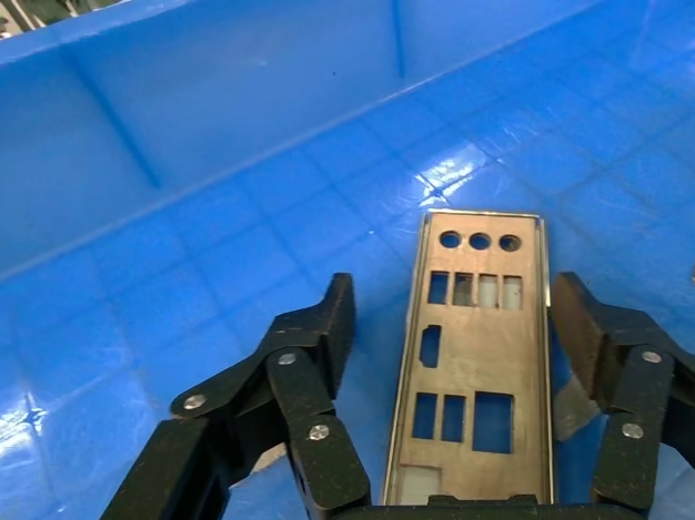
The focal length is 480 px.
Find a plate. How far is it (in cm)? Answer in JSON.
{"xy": [470, 356], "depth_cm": 18.4}
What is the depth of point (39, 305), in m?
0.222
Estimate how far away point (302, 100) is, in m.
0.263
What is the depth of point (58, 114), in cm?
20.3
